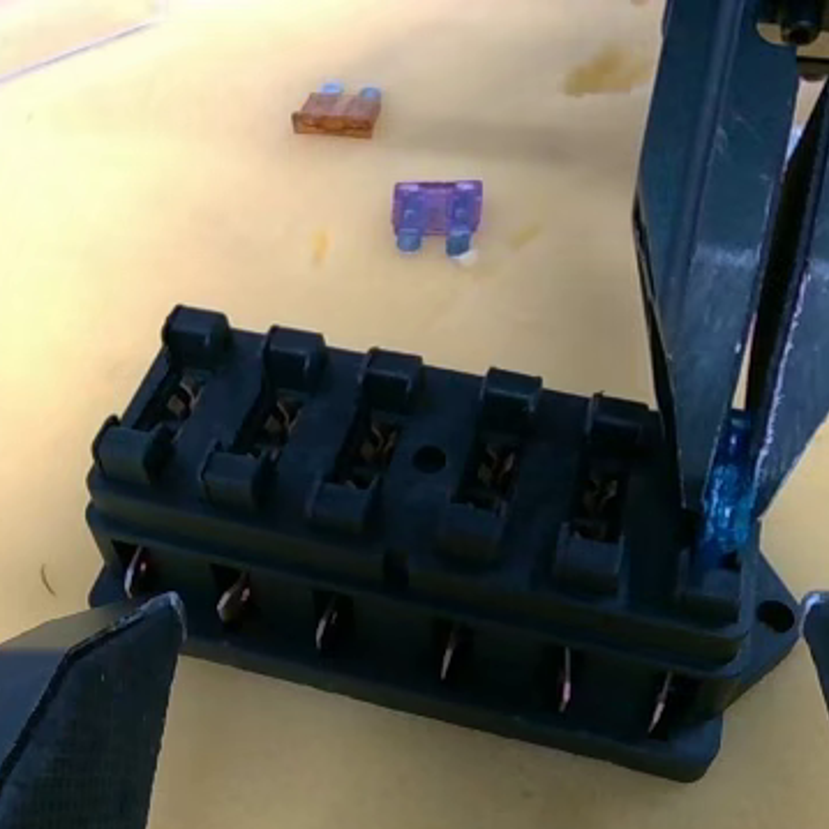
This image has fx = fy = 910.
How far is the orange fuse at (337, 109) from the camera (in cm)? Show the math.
True size ≈ 2.0 cm
Edges: (302, 107), (380, 113)
Size in pixels = √((380 - 302)² + (113 - 107)²) = 78 px
Depth = focal length × true size / size in pixels = 910 × 2.0 / 78 = 23.3 cm
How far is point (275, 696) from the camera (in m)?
0.144
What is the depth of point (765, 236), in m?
0.103
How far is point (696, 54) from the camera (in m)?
0.106
